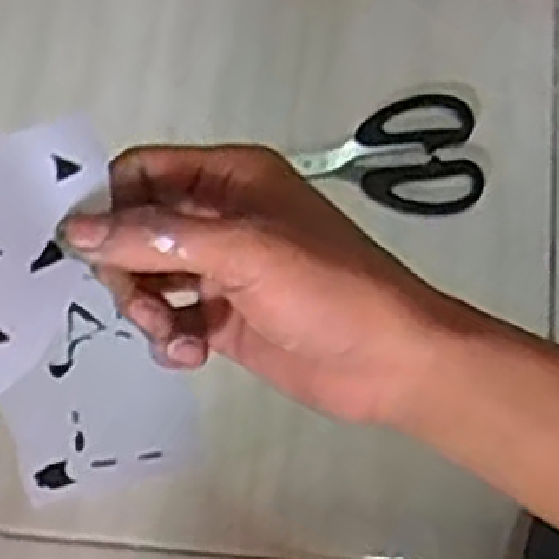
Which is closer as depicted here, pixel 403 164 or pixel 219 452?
pixel 219 452

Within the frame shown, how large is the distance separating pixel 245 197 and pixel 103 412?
0.959ft

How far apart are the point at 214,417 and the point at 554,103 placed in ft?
1.00

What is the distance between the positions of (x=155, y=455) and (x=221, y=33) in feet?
0.97

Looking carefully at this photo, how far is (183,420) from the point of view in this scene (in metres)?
0.65

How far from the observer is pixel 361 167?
72.6cm

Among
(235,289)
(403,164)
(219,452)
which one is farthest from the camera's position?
(403,164)

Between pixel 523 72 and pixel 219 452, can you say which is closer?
pixel 219 452

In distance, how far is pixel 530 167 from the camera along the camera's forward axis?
74.0cm

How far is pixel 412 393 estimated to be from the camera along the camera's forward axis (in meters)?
0.39

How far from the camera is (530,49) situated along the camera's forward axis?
30.53 inches

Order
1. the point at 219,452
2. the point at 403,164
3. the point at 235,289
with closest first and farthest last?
the point at 235,289 < the point at 219,452 < the point at 403,164

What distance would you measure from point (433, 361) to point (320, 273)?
1.87 inches

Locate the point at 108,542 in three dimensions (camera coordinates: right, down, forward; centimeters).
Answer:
(-9.5, 14.7, 63.2)

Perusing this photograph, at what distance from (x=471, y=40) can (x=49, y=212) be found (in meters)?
0.45

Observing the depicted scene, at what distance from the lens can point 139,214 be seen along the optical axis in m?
0.38

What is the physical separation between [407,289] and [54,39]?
1.571ft

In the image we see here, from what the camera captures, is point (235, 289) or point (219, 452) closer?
point (235, 289)

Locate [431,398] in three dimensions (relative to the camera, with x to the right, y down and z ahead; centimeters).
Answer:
(5.0, 4.0, 38.4)

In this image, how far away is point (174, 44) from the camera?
2.591ft

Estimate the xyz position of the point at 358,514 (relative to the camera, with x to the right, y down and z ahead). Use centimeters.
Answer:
(4.5, 13.2, 64.1)

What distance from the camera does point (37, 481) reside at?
644 mm

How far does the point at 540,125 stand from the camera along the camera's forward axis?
29.68 inches
